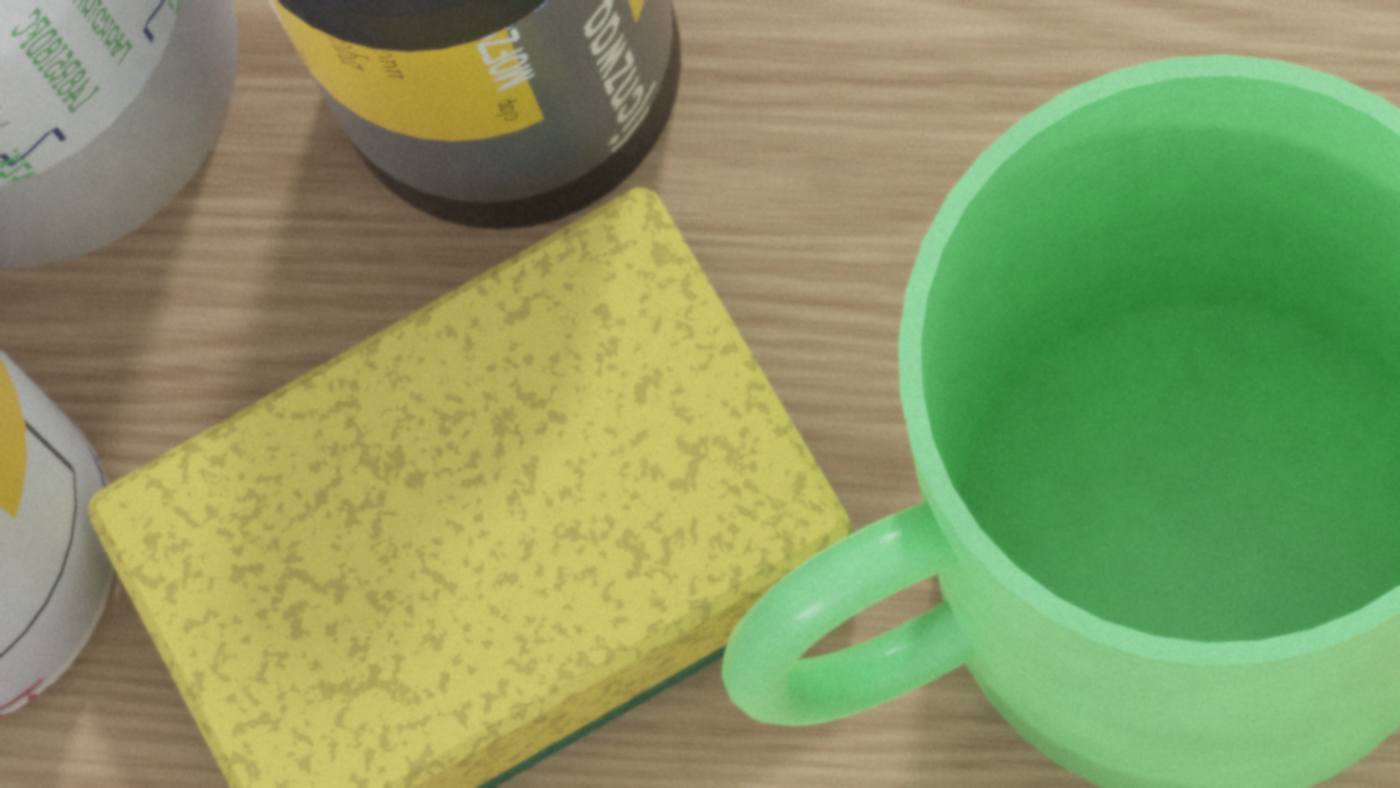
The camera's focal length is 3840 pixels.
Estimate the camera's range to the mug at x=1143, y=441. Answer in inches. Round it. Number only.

25

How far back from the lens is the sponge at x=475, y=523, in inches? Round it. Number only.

24

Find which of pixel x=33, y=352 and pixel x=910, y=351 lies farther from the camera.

pixel x=33, y=352

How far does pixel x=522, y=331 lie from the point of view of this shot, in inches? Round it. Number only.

24

